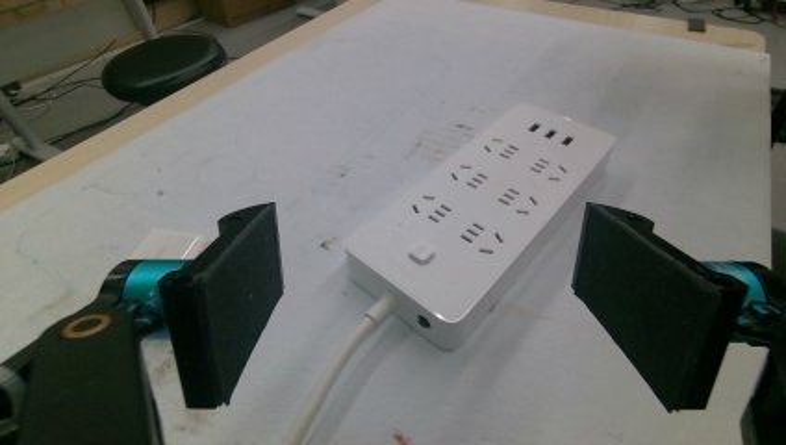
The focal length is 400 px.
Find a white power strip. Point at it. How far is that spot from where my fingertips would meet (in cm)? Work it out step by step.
Where the fingertips would meet: at (427, 249), depth ≈ 11.4 cm
White power strip: at (443, 251), depth ≈ 23.6 cm
Ahead = object depth − fingertip depth = 23.6 − 11.4 = 12.2 cm
Right of the fingertips ≈ 2.0 cm
Down from the fingertips ≈ 0.9 cm
Total distance = √(ahead² + right² + down²) = √(12.2² + 2.0² + 0.9²) = 12.4 cm
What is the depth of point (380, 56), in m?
0.485
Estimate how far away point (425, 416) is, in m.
0.202
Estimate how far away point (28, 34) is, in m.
1.380
